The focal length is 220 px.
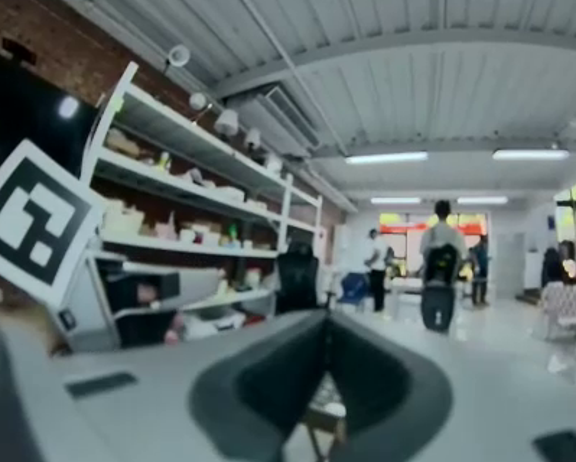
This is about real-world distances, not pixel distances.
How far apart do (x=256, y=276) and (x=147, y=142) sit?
1730 millimetres

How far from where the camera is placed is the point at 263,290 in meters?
2.407

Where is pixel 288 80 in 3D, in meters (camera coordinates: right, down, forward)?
(-0.053, -1.724, 2.156)

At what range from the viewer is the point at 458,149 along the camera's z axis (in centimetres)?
248.2

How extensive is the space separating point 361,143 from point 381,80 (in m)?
1.493

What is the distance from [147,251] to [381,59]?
2.873m

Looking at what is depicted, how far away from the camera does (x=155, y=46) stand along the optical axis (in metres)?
1.625

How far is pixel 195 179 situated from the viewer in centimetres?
173.9

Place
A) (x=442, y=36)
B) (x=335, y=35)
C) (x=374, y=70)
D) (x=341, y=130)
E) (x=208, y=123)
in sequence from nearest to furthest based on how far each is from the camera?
1. (x=442, y=36)
2. (x=335, y=35)
3. (x=374, y=70)
4. (x=208, y=123)
5. (x=341, y=130)

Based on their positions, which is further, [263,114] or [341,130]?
[341,130]

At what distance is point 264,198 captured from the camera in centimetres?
332.4

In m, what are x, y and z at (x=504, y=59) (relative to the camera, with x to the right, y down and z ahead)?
(1.966, -1.577, 1.012)

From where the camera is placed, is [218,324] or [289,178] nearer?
[218,324]

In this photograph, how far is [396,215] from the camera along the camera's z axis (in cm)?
538.0

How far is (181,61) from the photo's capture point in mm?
1263

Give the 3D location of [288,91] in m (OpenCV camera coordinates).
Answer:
(-0.048, -1.692, 2.340)

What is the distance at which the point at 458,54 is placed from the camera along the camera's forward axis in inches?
47.49

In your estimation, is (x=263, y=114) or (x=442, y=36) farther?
(x=263, y=114)

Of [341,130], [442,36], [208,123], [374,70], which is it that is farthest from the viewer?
[341,130]

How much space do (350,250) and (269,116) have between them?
4440 mm

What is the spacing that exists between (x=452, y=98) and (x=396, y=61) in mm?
908

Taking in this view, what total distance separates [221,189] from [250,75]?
1289 millimetres

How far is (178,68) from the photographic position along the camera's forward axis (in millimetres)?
1867
